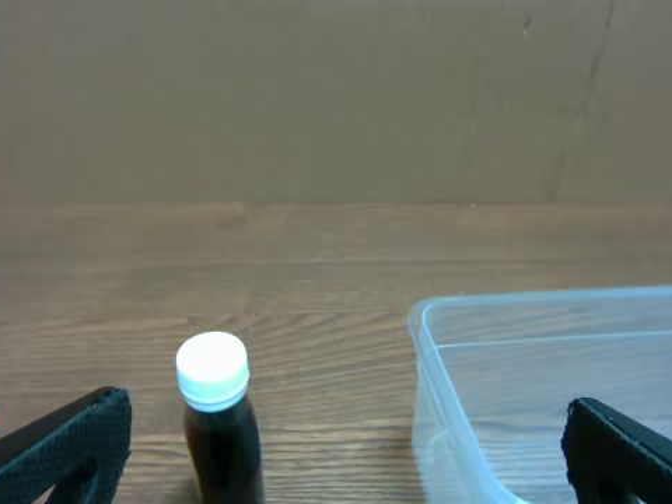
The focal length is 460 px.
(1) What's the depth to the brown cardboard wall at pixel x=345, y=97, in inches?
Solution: Around 21.6 in.
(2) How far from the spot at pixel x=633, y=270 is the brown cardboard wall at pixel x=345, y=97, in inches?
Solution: The distance is about 15.0 in.
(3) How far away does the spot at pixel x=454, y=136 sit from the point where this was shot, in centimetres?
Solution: The depth is 58.3 cm.
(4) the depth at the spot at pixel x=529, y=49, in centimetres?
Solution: The spot at pixel x=529, y=49 sits about 53.6 cm away.
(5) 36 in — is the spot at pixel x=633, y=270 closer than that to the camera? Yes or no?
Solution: yes
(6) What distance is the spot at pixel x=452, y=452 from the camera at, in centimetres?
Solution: Maybe 18.0 cm.
